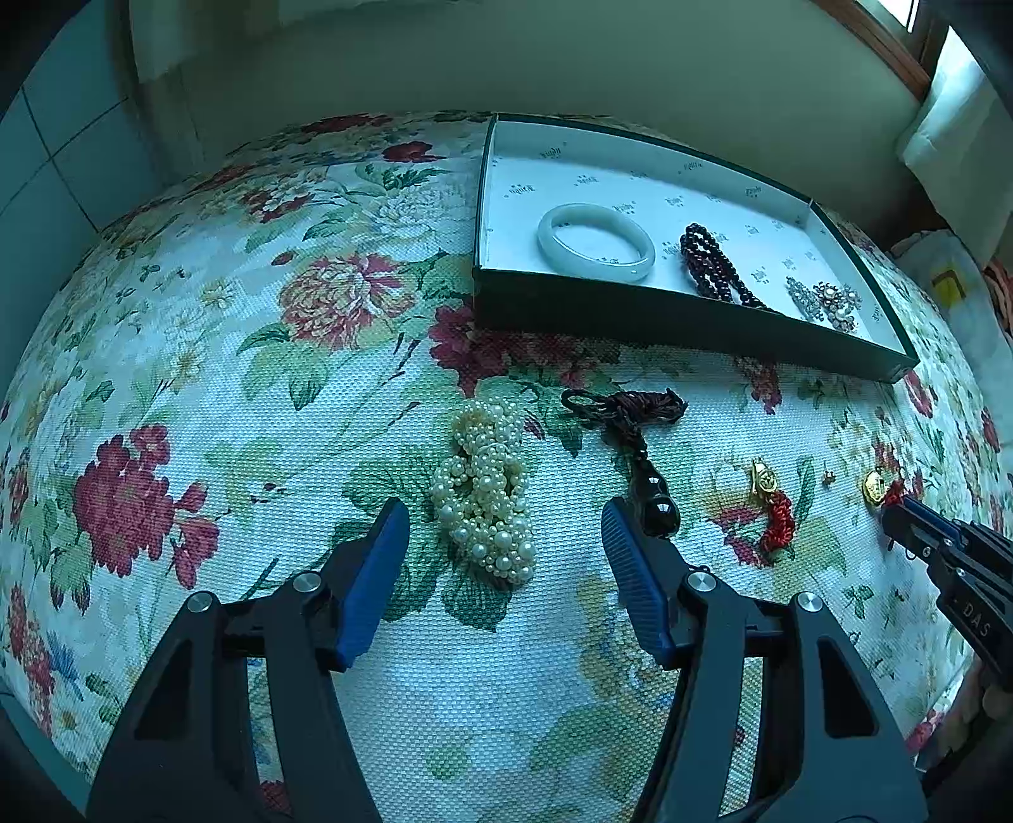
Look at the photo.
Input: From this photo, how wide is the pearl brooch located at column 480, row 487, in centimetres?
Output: About 3.3 cm across.
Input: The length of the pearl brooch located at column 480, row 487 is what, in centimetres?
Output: Approximately 5.9 cm.
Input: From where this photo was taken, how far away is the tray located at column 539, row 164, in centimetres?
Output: I'd estimate 26.5 cm.
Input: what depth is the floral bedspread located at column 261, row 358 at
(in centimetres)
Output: Looks like 15.7 cm.
